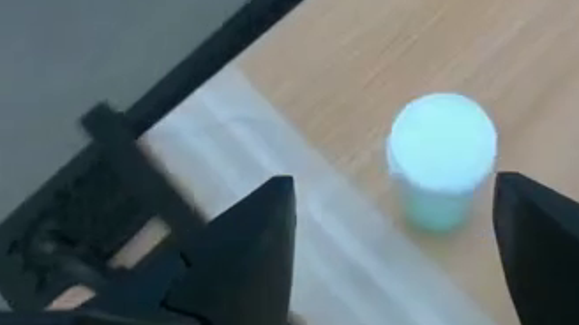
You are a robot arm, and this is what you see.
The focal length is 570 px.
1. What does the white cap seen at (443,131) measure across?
2.6 centimeters
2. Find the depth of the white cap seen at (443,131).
14.0 centimeters
